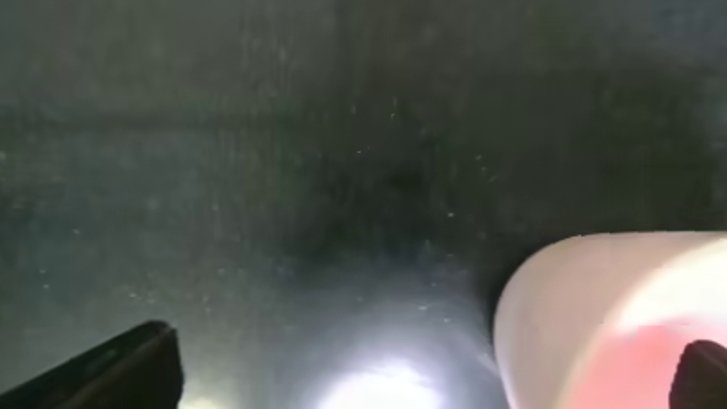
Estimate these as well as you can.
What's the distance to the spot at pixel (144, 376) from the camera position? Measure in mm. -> 84 millimeters.
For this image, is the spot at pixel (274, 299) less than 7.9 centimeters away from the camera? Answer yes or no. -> No.
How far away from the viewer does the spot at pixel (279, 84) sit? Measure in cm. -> 16 centimeters.
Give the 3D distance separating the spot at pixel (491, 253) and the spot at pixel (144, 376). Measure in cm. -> 11 centimeters.
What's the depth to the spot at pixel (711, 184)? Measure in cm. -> 17 centimeters.
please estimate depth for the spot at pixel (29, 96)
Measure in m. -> 0.15 meters.
